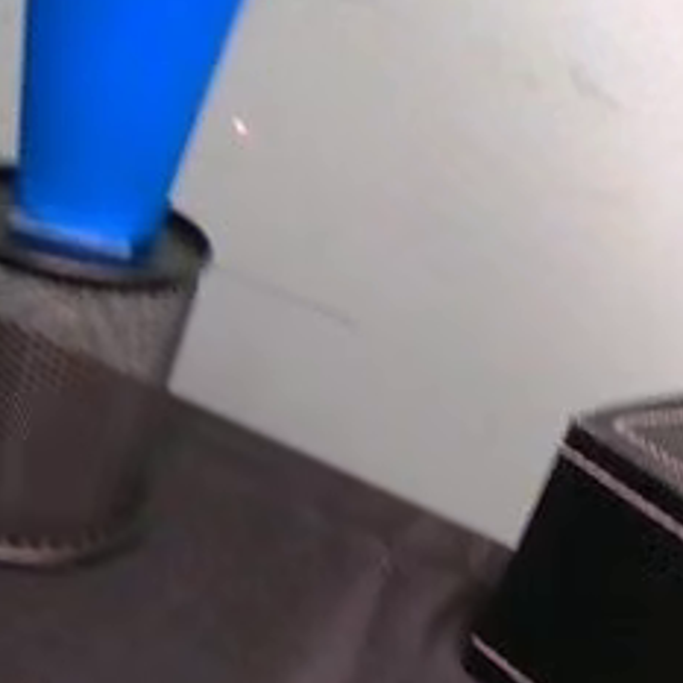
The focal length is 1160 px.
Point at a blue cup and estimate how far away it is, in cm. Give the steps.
Position in the image: (136, 7)
Edges: (26, 60), (195, 117)
Apparent span = sqrt((195 - 26)^2 + (117 - 60)^2) = 178 px
Actual span ≈ 4.8 cm
Distance from the camera = focal length * actual span / apparent span = 1160 * 4.8 / 178 = 31.3 cm
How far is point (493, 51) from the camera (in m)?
0.63
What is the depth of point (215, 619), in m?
0.35
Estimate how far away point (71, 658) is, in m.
0.32
